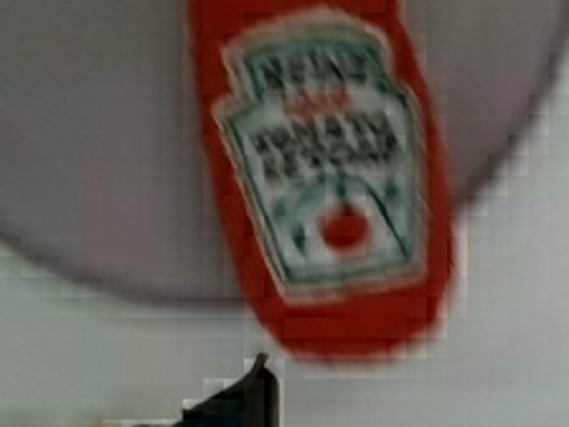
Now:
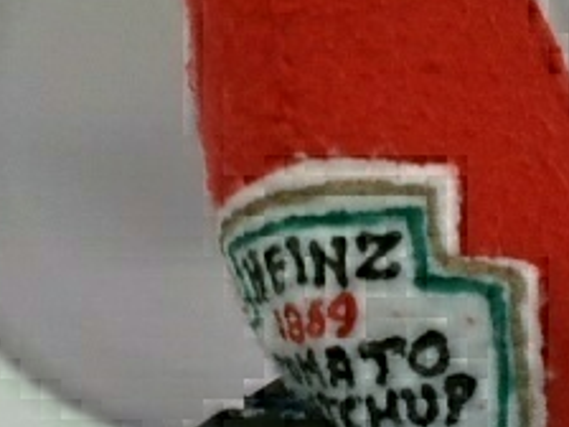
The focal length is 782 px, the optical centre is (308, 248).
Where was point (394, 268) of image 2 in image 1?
moved
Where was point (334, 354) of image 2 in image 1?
moved
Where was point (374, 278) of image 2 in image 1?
moved
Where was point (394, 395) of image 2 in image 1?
moved
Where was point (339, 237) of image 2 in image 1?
moved
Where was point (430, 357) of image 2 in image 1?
moved
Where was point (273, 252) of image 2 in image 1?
moved
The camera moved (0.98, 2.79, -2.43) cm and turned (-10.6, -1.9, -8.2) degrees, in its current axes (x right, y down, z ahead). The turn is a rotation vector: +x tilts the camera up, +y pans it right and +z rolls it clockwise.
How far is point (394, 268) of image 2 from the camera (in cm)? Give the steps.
In image 1: it moved, so can't triangulate
Depth ≈ 11.5 cm
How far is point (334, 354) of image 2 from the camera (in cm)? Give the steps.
In image 1: it moved, so can't triangulate
Depth ≈ 12.0 cm
